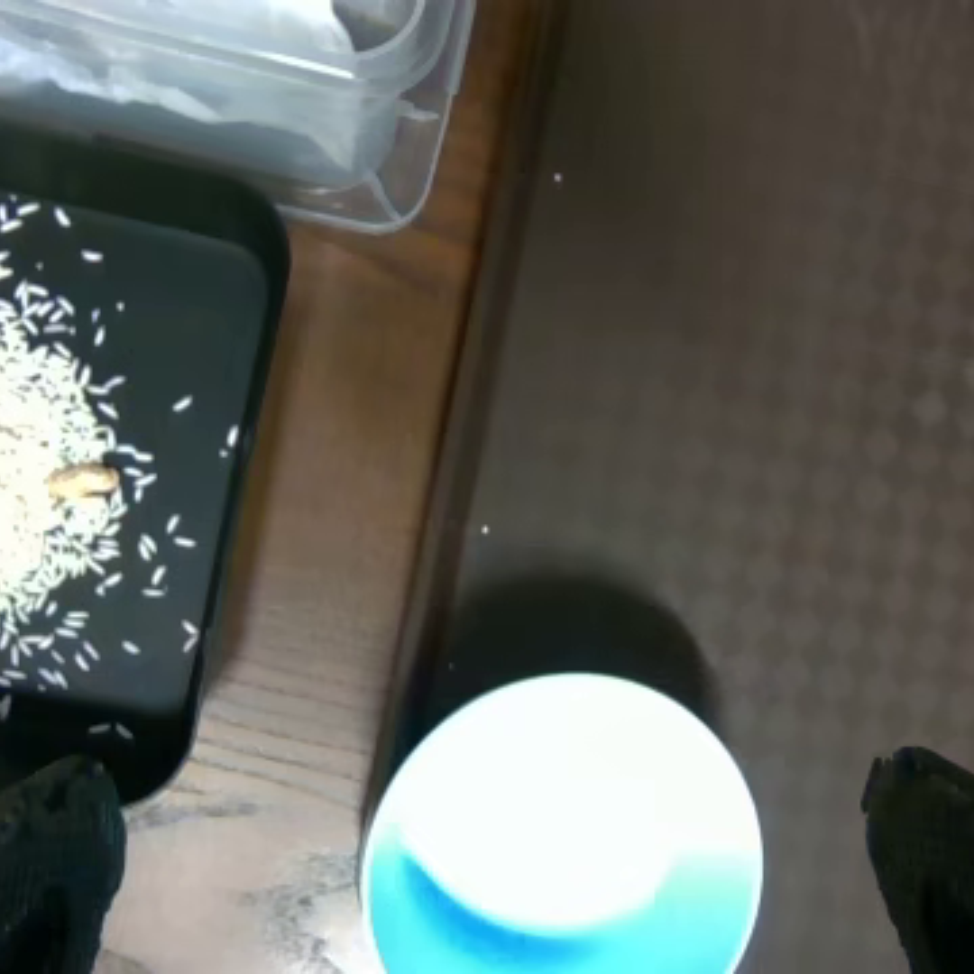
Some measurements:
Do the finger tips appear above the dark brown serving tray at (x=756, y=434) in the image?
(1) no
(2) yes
(1) no
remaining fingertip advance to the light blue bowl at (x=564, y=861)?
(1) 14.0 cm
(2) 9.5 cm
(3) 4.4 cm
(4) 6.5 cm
(1) 14.0 cm
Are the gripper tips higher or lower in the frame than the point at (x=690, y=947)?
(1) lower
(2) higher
(2) higher
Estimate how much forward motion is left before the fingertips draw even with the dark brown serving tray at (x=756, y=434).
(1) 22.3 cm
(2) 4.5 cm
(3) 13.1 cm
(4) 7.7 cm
(1) 22.3 cm
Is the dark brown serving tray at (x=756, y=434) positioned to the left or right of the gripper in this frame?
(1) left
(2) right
(2) right
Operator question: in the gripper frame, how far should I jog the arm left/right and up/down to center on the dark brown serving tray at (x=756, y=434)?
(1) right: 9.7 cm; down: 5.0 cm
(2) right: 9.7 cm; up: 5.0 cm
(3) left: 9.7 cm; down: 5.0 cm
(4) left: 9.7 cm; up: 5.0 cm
(1) right: 9.7 cm; down: 5.0 cm
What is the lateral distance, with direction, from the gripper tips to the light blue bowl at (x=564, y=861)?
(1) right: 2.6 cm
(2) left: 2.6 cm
(1) right: 2.6 cm
